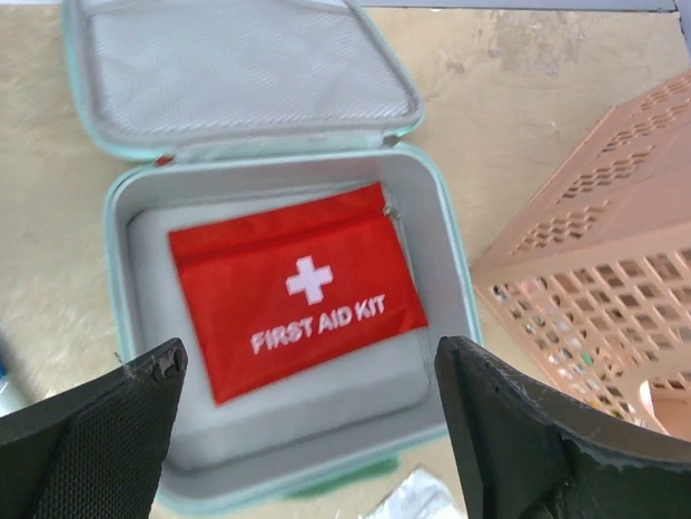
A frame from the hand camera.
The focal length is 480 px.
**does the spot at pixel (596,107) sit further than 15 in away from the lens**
Yep.

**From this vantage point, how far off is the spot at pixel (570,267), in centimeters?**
36.2 cm.

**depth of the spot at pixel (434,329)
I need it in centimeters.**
42.2 cm.

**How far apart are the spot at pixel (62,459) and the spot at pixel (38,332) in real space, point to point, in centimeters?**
31.2 cm.

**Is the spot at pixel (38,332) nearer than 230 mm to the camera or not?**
Nope.

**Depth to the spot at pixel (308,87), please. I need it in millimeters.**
370 mm.

